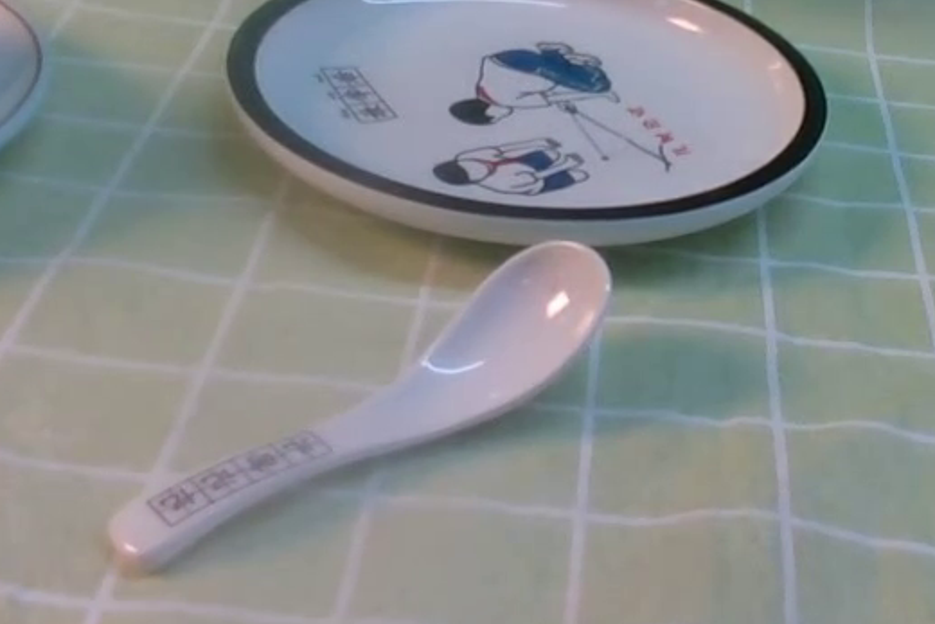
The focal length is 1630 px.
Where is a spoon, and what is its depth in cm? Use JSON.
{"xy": [522, 329], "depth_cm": 41.5}
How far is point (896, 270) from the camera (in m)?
0.475
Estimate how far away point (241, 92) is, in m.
0.485
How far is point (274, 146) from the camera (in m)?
0.462
